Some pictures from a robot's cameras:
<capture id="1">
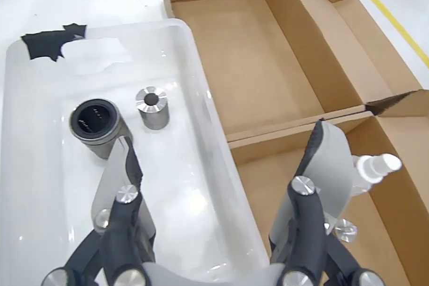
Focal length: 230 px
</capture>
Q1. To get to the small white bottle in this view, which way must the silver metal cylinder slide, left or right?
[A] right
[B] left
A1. [A]

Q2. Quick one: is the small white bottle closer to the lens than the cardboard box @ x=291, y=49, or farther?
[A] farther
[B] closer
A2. [B]

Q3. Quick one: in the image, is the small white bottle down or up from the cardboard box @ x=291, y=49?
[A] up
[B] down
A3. [B]

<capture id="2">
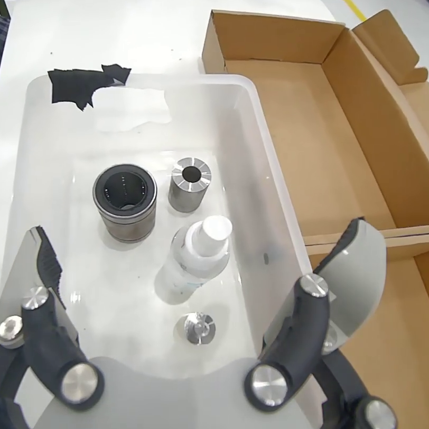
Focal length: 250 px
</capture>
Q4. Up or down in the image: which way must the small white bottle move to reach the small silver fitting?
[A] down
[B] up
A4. [A]

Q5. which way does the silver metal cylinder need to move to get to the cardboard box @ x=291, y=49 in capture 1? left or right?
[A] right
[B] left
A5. [A]

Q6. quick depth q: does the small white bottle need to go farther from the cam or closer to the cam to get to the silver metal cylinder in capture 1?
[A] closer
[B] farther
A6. [B]

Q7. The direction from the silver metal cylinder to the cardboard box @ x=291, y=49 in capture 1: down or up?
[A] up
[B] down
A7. [A]

